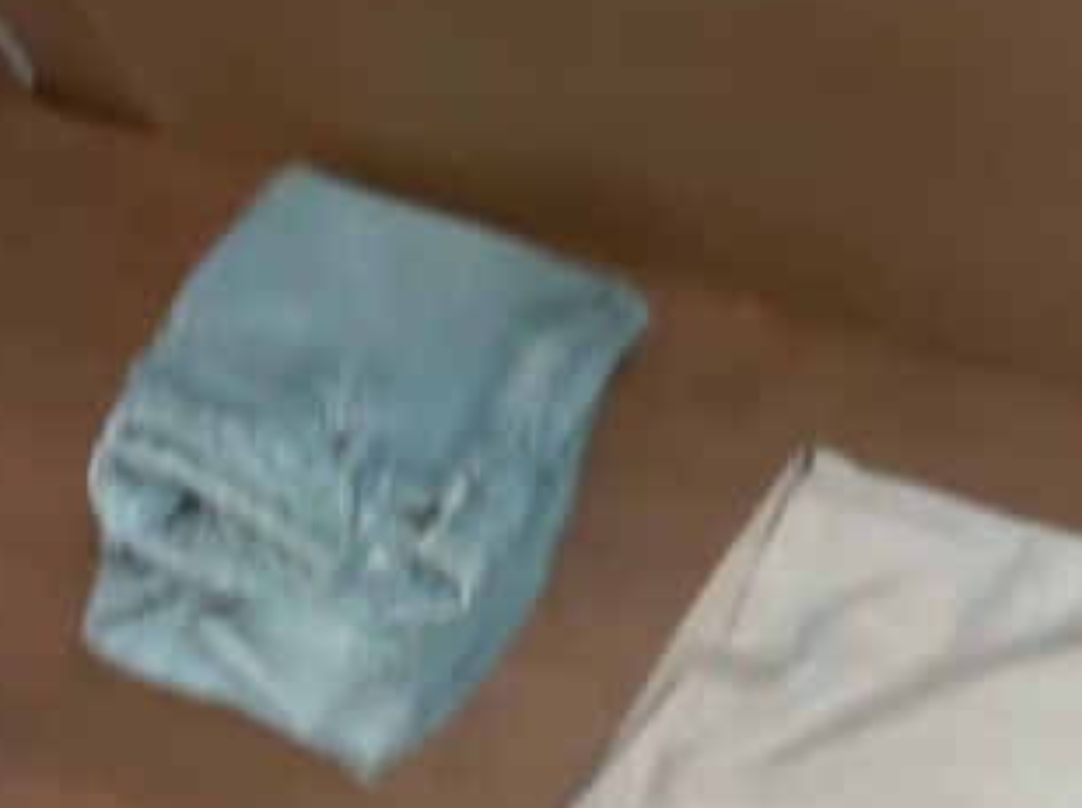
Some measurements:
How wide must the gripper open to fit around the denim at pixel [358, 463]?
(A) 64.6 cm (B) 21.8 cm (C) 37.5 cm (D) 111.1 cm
B
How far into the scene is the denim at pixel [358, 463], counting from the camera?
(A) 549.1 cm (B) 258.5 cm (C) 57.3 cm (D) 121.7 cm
C
